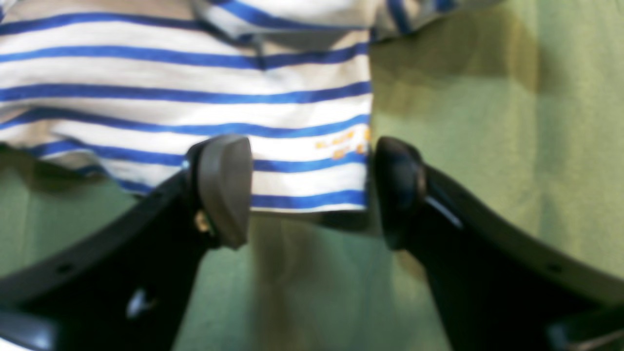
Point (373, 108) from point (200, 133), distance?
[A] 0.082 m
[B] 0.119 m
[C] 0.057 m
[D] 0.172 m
[A] 0.082 m
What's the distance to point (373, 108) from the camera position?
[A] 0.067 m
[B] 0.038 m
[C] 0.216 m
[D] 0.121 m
[D] 0.121 m
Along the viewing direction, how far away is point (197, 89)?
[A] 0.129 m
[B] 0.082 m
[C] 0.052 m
[A] 0.129 m
